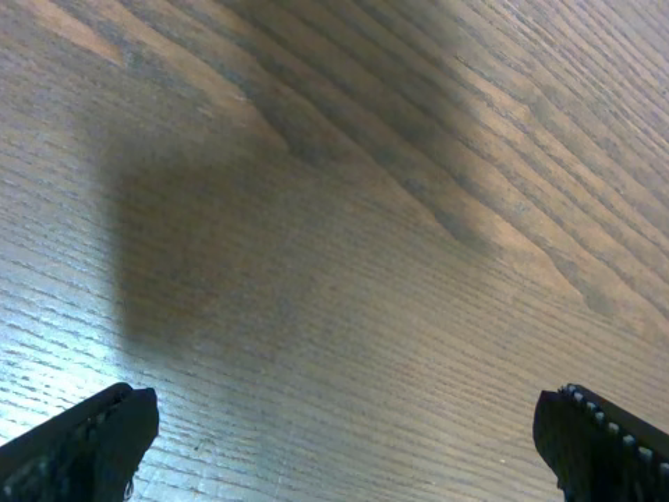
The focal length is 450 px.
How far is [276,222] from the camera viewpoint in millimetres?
170

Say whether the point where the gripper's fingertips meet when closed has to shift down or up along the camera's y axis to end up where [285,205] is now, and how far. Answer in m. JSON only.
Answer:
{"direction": "up", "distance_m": 0.051}

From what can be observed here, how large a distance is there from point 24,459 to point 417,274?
0.147m

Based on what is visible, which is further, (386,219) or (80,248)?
(386,219)

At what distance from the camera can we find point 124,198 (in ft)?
0.503

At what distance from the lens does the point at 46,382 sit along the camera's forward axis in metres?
0.149

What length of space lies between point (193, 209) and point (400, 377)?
0.348 ft

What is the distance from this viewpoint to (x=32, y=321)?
0.147 m

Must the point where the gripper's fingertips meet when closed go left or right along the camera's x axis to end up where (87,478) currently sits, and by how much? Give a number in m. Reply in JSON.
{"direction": "left", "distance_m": 0.046}

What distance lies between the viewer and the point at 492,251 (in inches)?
7.87

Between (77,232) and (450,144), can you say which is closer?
(77,232)

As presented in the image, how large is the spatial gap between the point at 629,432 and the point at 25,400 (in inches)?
6.55

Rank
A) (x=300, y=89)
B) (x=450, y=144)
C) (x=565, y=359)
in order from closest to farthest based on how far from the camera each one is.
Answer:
1. (x=300, y=89)
2. (x=450, y=144)
3. (x=565, y=359)

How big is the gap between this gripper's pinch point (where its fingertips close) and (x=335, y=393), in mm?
87

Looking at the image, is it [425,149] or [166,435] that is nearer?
[166,435]

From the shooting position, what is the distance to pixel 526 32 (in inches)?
7.90

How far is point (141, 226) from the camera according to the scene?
155 mm

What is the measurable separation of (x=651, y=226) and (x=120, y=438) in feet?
0.838

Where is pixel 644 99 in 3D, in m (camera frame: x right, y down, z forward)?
(0.159, -0.077, 0.225)

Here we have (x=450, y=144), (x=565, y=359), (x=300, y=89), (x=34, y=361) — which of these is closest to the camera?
(x=34, y=361)

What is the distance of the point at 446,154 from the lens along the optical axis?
0.625 feet

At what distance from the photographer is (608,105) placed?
0.217 metres

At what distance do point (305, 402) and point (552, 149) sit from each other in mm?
158

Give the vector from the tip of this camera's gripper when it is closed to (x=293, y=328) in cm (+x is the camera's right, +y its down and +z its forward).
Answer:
(-1.8, -0.4, 7.8)

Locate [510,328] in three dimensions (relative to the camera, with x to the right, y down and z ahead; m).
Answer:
(0.081, 0.035, 0.205)

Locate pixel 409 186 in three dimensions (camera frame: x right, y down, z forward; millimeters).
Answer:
(31, -27, 186)

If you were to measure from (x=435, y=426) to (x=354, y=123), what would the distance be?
0.132 m
